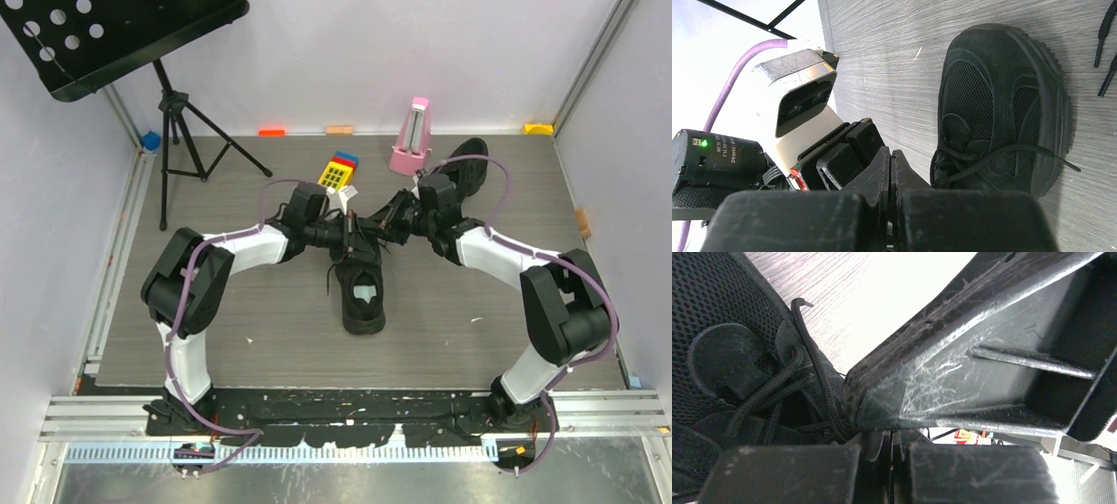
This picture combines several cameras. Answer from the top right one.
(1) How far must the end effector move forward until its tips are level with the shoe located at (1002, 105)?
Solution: 2.1cm from the fingertips.
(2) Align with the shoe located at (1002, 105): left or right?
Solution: Right, as far as I can tell.
